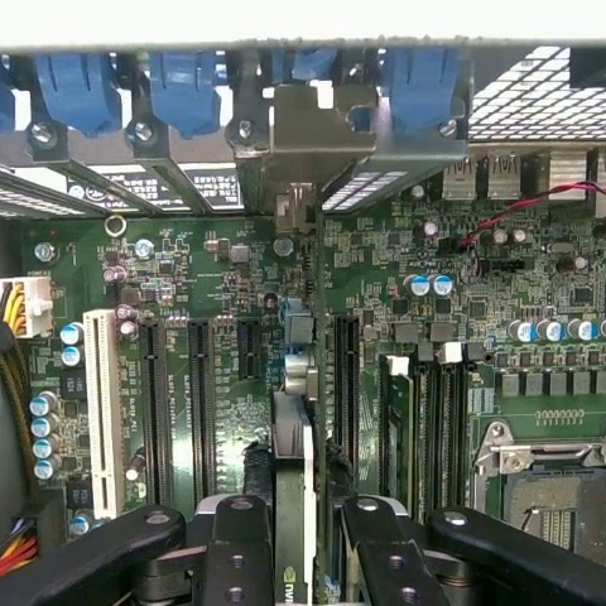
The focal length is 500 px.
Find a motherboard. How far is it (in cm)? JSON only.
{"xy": [179, 270], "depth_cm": 20.9}
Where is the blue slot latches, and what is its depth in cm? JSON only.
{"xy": [80, 89], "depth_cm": 8.5}
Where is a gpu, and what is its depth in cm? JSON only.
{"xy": [293, 461], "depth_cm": 13.5}
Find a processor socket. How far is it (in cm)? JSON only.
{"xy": [551, 485], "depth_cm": 21.8}
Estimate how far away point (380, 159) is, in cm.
10.2
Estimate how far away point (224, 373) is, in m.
0.21
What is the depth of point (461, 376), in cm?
21.1
